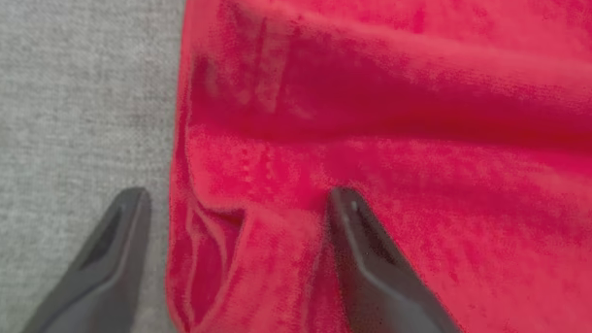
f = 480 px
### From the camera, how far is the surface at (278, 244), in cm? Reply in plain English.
The surface at (278, 244) is at a depth of 8.9 centimeters.

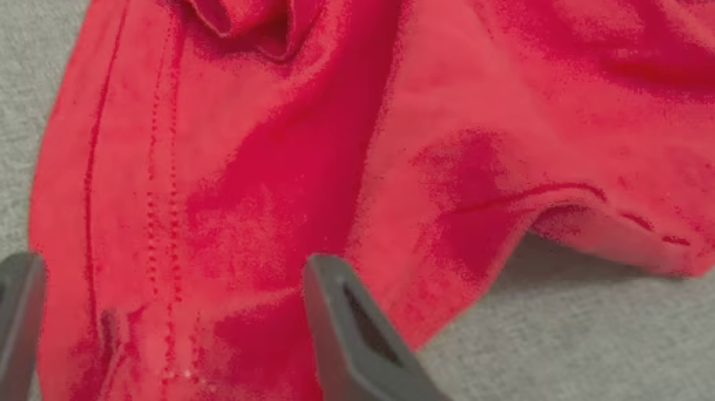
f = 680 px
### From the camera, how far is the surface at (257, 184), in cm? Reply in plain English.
The surface at (257, 184) is at a depth of 15.0 centimeters.

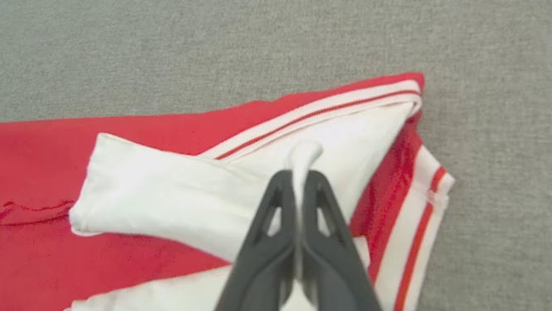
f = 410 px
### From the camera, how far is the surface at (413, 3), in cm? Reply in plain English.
The surface at (413, 3) is at a depth of 20.6 centimeters.

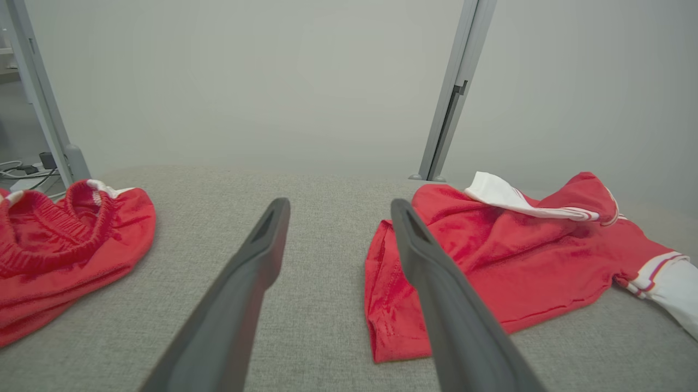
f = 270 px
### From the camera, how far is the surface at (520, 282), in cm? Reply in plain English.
The surface at (520, 282) is at a depth of 24.5 centimeters.

